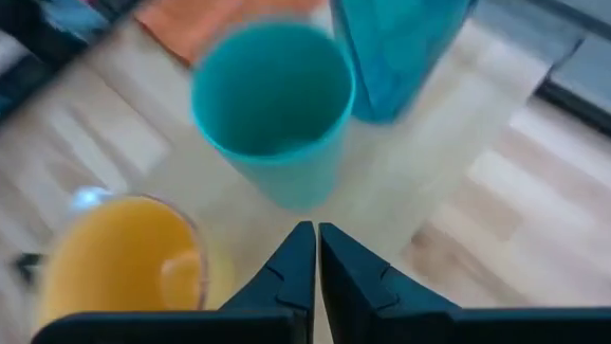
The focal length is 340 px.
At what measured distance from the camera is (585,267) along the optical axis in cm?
37.3

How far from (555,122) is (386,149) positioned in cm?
28.8

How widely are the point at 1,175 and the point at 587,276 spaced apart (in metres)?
0.738

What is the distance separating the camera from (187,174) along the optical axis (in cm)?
28.5

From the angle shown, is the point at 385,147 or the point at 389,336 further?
the point at 385,147

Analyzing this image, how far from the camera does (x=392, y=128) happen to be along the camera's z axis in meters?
0.286

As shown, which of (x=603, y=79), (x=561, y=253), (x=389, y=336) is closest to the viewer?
(x=389, y=336)

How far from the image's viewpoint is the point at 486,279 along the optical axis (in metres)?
0.376

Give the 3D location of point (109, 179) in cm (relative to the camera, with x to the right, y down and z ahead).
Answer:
(-26.2, 1.0, 44.7)

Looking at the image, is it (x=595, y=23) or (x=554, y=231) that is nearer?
(x=554, y=231)

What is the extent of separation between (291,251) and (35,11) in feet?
1.838

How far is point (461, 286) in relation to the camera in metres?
0.376

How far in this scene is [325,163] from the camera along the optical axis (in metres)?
0.188

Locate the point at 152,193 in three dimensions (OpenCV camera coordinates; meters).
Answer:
(-0.128, 0.018, 0.282)

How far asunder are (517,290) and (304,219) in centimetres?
26.5

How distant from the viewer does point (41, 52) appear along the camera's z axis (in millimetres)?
493

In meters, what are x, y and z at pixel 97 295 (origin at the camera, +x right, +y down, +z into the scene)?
(-0.112, 0.067, 0.178)

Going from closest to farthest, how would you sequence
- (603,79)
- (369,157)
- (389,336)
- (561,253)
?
1. (389,336)
2. (369,157)
3. (561,253)
4. (603,79)

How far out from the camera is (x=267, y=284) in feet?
0.215

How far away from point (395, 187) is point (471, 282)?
7.38 inches

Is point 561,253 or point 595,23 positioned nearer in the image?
point 561,253

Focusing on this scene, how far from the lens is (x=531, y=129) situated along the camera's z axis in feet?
1.414

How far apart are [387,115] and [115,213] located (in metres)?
0.208
